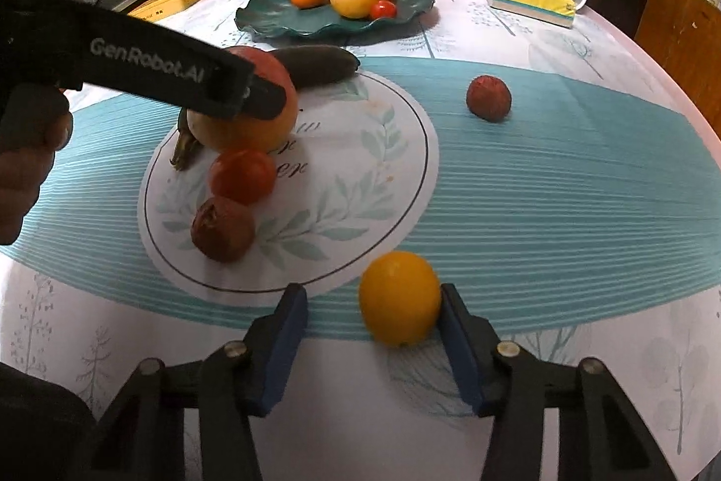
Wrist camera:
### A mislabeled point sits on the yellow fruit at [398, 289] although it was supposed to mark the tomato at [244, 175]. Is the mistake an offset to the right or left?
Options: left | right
right

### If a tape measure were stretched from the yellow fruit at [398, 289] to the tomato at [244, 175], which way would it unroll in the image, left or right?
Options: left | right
left

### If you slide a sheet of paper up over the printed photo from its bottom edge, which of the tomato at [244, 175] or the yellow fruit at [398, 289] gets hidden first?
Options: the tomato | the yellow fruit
the yellow fruit

